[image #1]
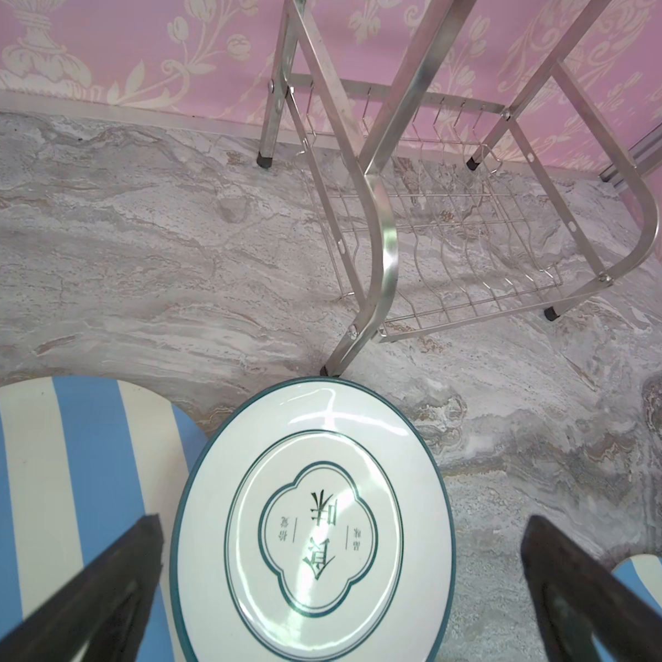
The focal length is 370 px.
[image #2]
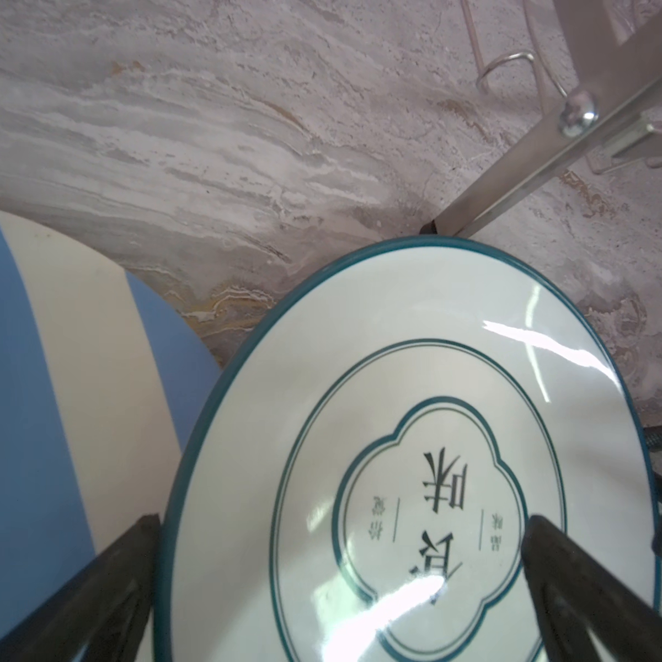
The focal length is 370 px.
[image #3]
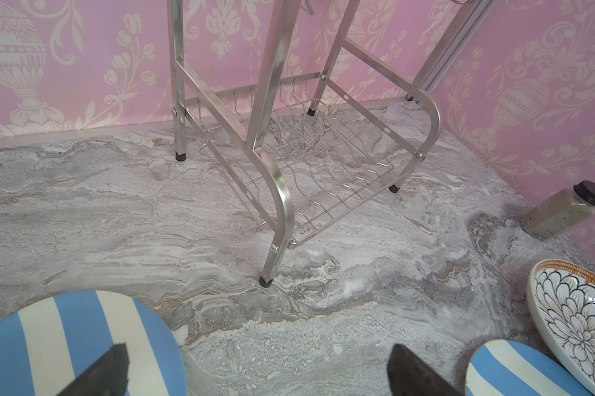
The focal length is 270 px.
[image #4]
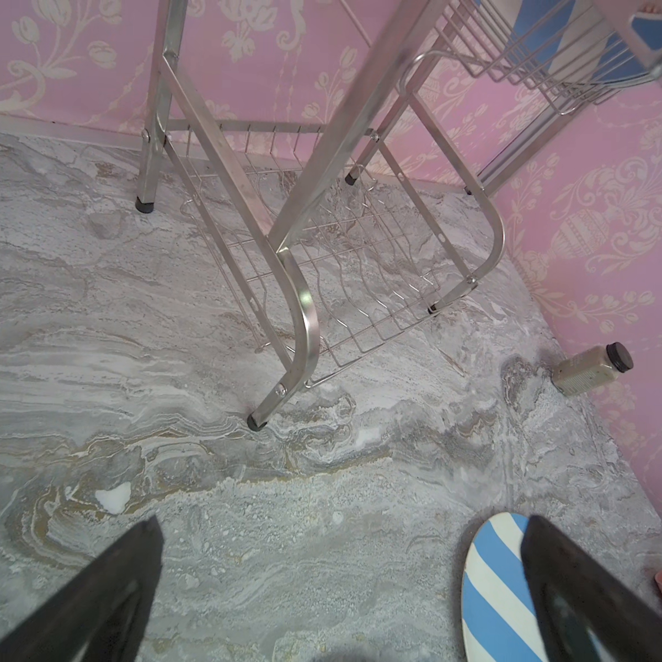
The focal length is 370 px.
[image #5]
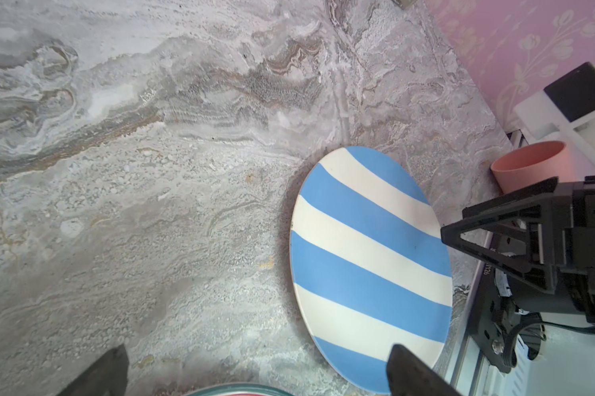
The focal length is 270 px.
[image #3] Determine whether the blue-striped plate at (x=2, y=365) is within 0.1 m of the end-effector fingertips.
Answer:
No
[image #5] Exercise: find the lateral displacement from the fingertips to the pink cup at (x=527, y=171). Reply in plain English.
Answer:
0.358 m to the right, more or less.
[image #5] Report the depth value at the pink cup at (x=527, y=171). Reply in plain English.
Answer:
The camera is 0.350 m from the pink cup at (x=527, y=171).
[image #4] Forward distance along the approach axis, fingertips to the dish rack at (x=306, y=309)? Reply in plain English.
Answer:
0.146 m in the pointing direction.
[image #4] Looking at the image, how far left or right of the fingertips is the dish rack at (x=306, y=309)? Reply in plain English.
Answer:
Estimate: 0.019 m to the left.
